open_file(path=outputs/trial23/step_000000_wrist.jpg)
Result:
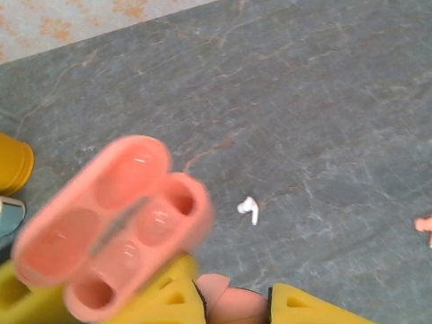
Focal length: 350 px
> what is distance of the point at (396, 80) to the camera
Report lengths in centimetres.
40.6 cm
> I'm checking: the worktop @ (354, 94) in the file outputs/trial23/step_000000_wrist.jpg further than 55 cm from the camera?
no
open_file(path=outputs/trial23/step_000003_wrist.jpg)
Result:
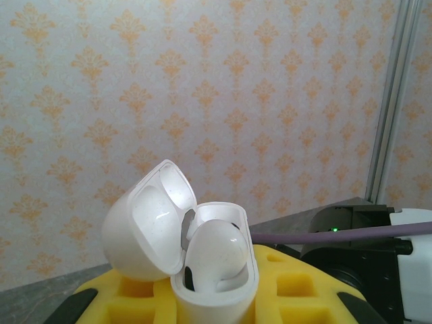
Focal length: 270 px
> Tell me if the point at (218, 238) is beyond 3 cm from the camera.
yes
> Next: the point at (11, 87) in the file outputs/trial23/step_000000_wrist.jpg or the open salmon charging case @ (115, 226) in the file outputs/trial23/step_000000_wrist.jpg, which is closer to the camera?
the open salmon charging case @ (115, 226) in the file outputs/trial23/step_000000_wrist.jpg
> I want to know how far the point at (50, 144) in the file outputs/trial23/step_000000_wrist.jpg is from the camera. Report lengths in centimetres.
56.5 cm
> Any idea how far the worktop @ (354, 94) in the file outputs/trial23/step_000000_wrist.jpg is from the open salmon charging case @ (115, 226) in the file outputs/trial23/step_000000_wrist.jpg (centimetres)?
37.4 cm
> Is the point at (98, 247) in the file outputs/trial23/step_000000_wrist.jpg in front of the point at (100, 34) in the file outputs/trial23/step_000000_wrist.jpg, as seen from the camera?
yes
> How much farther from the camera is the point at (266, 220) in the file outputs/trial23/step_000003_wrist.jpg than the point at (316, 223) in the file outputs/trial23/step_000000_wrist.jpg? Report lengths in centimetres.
34.7 cm
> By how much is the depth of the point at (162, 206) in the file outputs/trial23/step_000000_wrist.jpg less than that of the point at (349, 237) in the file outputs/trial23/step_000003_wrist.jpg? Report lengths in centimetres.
4.5 cm
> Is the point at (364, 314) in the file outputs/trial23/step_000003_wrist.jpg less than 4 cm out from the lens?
no
